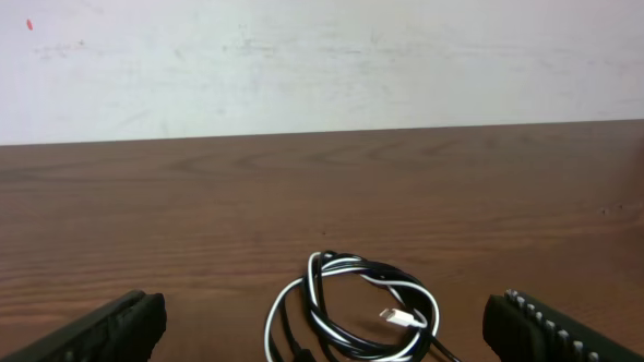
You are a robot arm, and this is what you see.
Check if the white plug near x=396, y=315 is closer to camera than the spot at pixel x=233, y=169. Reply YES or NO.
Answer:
YES
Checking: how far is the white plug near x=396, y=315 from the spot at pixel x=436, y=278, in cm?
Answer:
7 cm
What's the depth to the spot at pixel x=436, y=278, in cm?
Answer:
34 cm
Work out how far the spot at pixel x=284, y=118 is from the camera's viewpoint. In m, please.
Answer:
0.59 m
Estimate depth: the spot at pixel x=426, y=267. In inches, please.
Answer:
14 in
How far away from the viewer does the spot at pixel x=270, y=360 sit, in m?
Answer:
0.25 m
